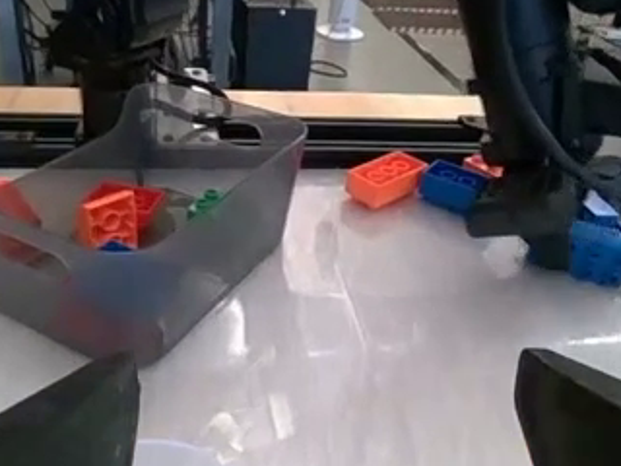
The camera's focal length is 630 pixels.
The orange block seen at column 385, row 175 sits 50.0 cm from the camera.
Measured sideways from the fingers, the position of the orange block seen at column 385, row 175 is 8.5 cm to the right.
